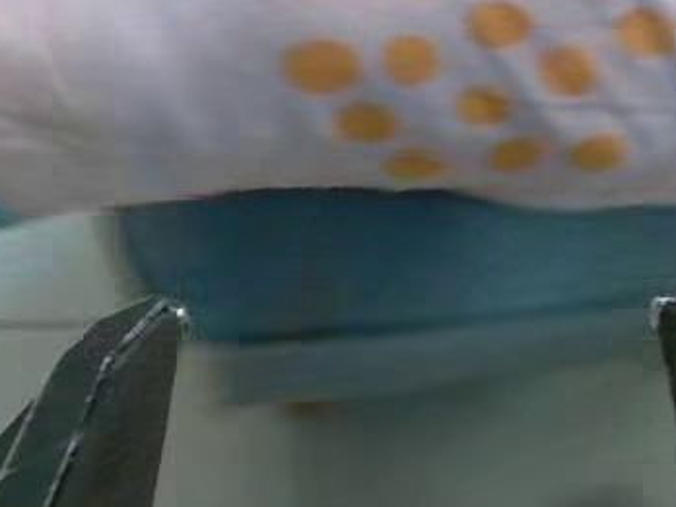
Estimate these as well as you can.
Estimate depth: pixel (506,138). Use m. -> 0.217 meters.
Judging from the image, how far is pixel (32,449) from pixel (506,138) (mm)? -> 168 millimeters.
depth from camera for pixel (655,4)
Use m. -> 0.200 meters.
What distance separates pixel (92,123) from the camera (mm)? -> 189 millimeters.
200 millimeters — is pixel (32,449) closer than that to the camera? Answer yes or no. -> Yes.
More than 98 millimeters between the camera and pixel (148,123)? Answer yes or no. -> Yes.
